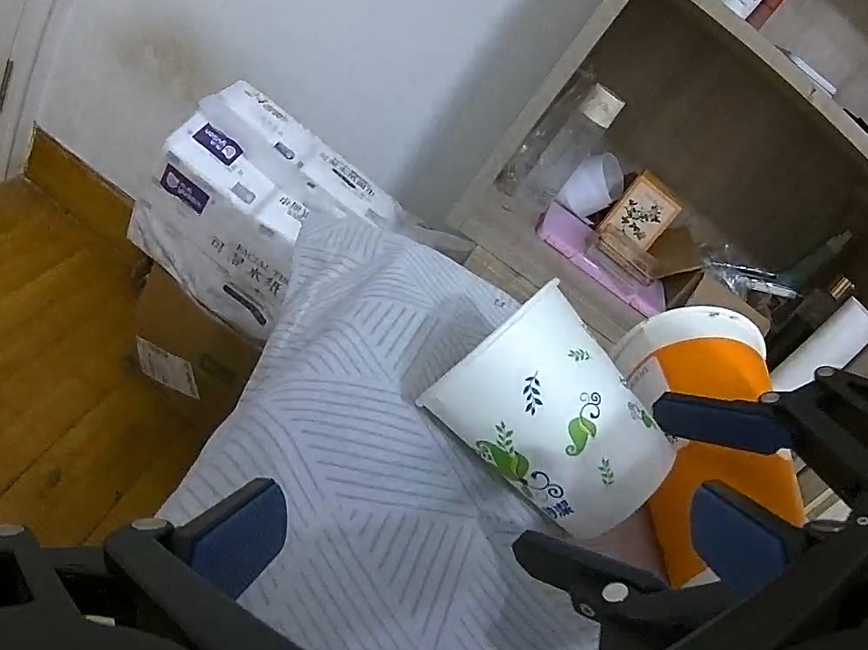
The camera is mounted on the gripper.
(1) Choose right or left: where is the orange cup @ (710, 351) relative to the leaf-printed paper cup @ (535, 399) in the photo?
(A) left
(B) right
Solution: B
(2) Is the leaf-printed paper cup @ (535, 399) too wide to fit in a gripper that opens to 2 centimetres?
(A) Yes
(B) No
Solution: A
